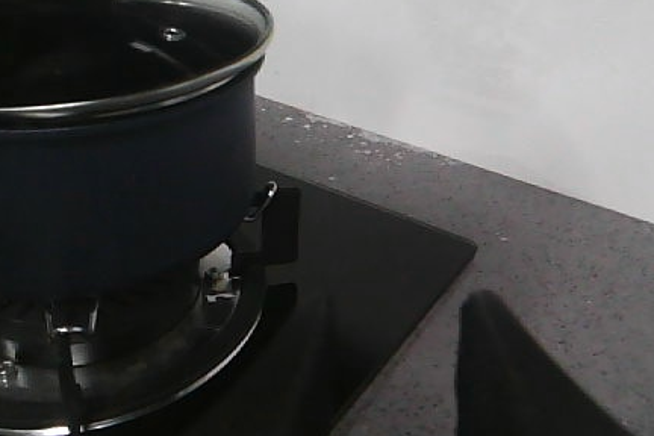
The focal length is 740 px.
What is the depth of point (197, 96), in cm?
29.3
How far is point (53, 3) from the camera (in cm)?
29.3
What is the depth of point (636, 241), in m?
0.497
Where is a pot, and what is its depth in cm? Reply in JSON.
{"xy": [87, 158], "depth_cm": 27.2}
